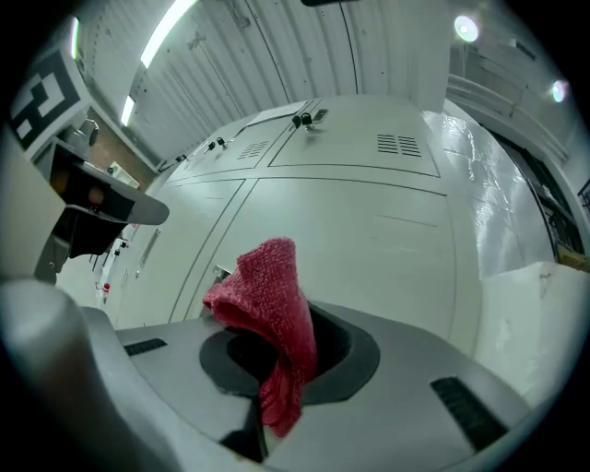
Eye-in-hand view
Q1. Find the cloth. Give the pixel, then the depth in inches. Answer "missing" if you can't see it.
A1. (268, 313), 2.4 in

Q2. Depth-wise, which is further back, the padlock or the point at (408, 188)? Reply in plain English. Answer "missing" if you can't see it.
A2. missing

